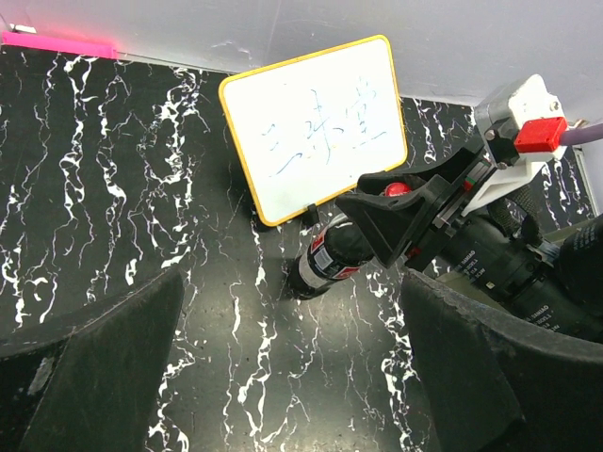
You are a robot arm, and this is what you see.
Assess if the bottle near x=330, y=264 is at a larger distance from the camera than pixel x=415, y=84.
No.
what is distance of the pink tape strip near x=57, y=44 to the camera
Give it in centimetres.
56.9 centimetres.
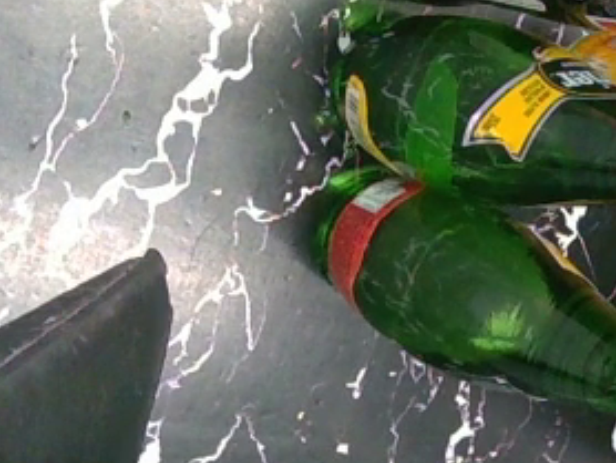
Assess if pixel x=40, y=326 is at a larger distance from the camera than pixel x=590, y=448.
No.
what is distance of pixel x=572, y=435 to the camera
Give it in centimetres.
51.2 centimetres.
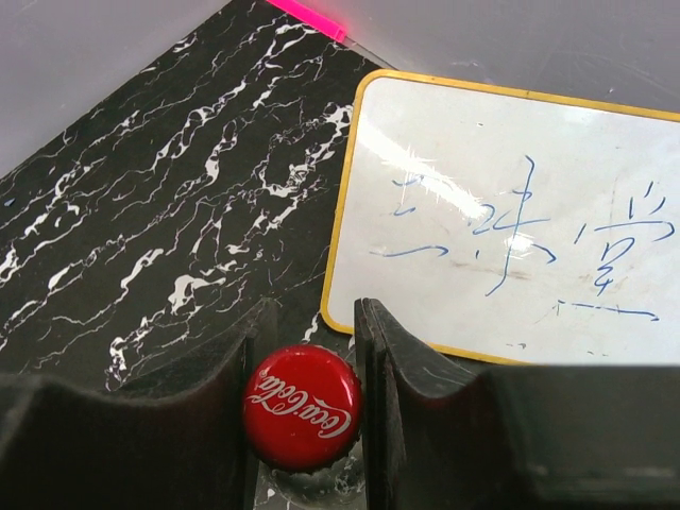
Assess if pixel x=3, y=295 is at a larger distance from the camera than pixel x=512, y=311.
Yes.
what is distance of the red cap near x=303, y=407 to the camera
Give it in centimetres.
9.0 centimetres.
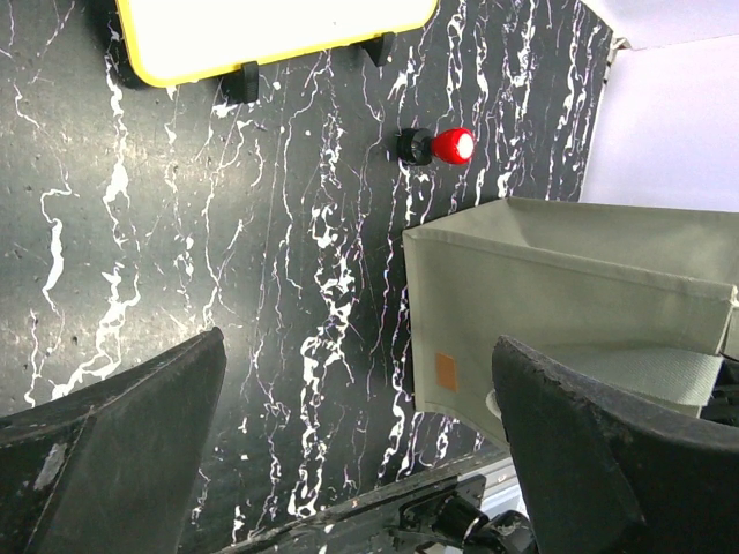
Assess if pixel x=298, y=297 is at a larger distance from the camera than pixel x=726, y=290.
Yes.
what is distance of the table near x=358, y=346 to the camera
Give it in centimetres.
50.8 centimetres.
